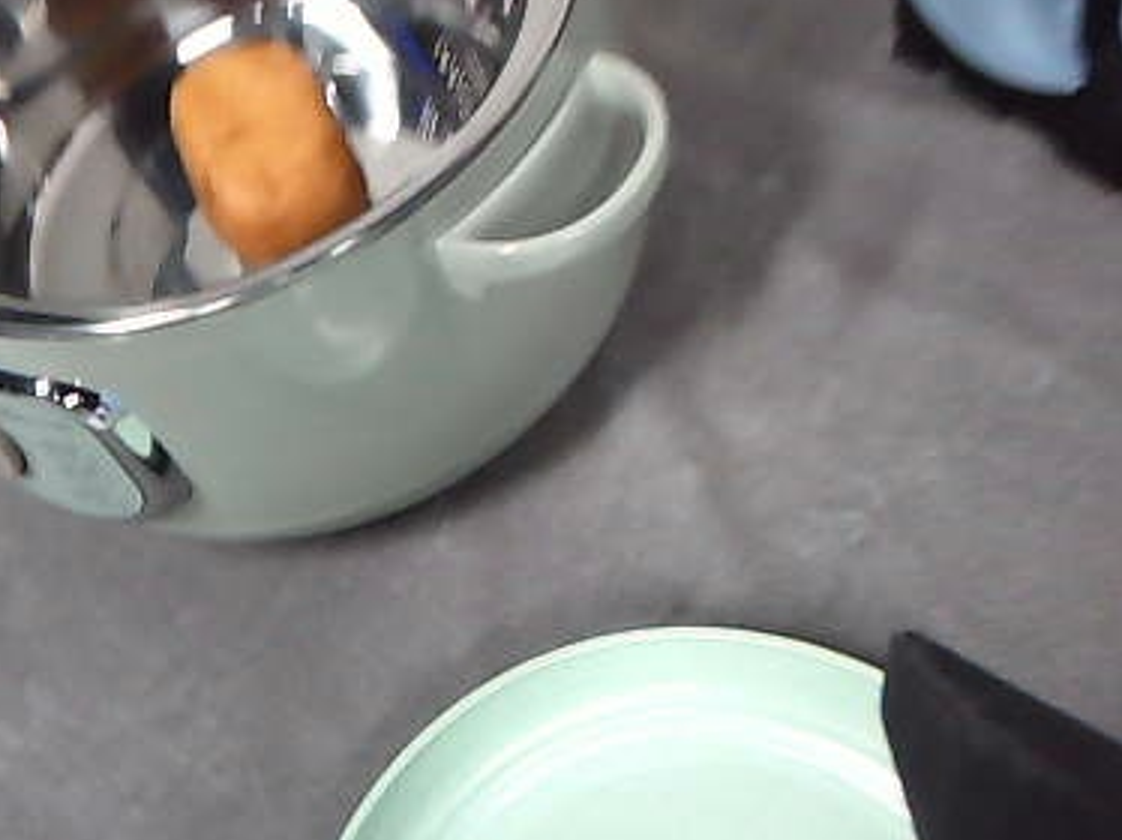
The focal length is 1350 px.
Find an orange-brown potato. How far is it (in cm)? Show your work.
Position in the image: (277, 178)
Edges: (189, 182), (330, 116)
Apparent span = sqrt((330 - 189)^2 + (182 - 116)^2) = 156 px
Physical span ≈ 5.0 cm
Distance from the camera = focal length * physical span / apparent span = 1350 * 5.0 / 156 = 43.3 cm
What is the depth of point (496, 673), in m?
0.398
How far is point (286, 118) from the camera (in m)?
0.414
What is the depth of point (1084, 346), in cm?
40.5
